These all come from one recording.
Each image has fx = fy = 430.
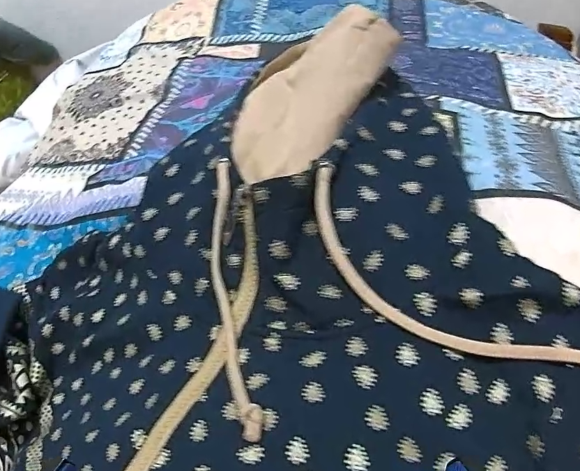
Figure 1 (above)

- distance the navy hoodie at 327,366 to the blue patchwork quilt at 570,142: 0.278 m
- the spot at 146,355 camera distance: 0.266 m
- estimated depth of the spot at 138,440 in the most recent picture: 0.210 m
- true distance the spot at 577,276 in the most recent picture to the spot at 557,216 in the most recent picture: 0.043 m
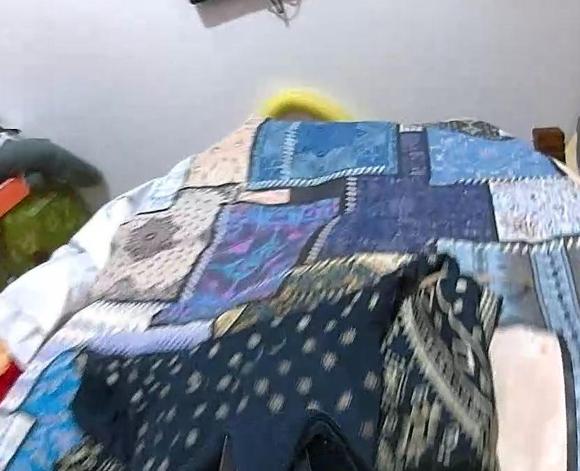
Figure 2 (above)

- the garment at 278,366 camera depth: 0.332 m
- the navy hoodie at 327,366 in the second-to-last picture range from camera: 0.210 m
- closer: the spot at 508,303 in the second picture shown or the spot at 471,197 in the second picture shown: the spot at 508,303 in the second picture shown
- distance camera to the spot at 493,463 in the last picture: 0.218 m
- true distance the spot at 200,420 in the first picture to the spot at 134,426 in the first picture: 0.049 m
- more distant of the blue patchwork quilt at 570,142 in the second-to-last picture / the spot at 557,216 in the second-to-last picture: the blue patchwork quilt at 570,142 in the second-to-last picture
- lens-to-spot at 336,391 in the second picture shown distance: 0.293 m
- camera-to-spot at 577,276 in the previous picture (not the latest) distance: 0.196 m
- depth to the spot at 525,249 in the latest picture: 0.402 m
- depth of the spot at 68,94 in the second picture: 1.578 m
